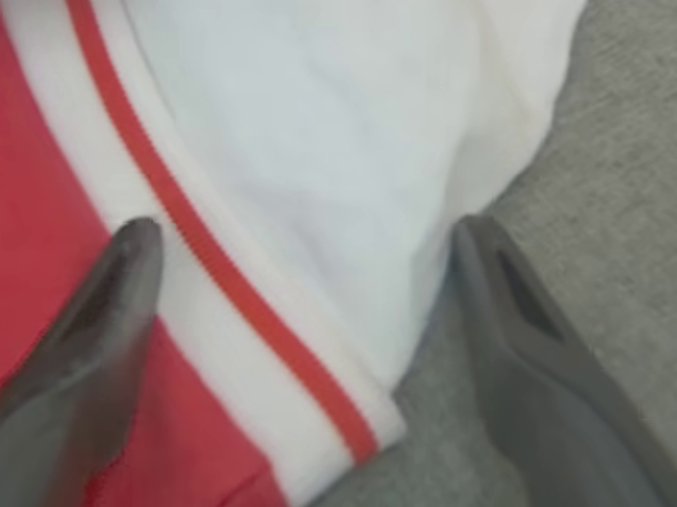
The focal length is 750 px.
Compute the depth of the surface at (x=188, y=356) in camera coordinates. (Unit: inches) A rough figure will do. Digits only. 4
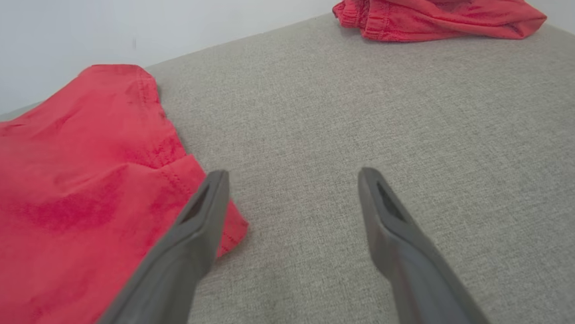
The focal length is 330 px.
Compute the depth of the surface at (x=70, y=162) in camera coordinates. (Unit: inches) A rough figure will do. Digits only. 9
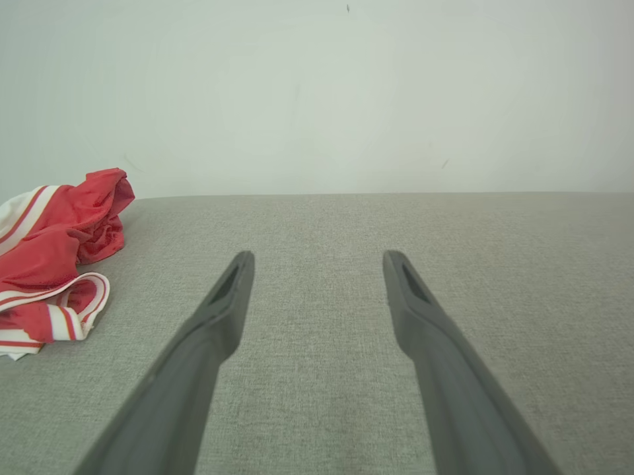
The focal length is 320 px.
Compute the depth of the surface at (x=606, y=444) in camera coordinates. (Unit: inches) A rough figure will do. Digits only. 7
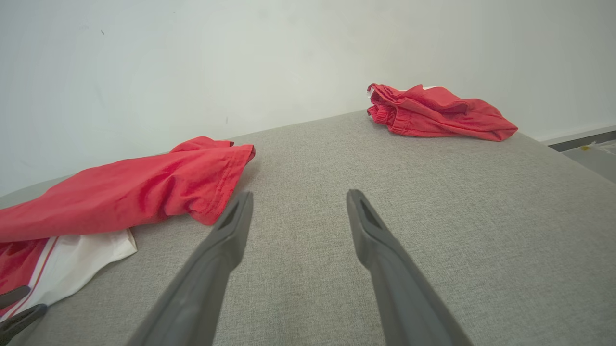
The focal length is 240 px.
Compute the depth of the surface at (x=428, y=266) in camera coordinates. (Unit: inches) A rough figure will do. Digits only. 7
